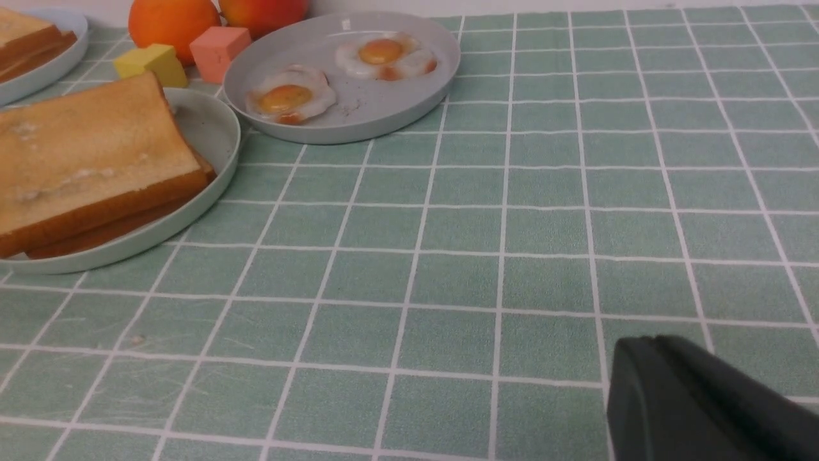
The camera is 22.9 centimetres above the table.
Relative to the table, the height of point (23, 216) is 4.0 centimetres.
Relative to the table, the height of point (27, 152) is 4.9 centimetres.
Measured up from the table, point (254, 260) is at 0.0 centimetres.
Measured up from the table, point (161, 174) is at 3.7 centimetres.
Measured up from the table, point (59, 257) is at 2.1 centimetres.
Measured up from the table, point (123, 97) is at 5.3 centimetres.
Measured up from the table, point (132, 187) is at 3.7 centimetres.
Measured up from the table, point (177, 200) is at 1.6 centimetres.
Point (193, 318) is 0.0 centimetres above the table.
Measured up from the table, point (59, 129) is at 5.1 centimetres.
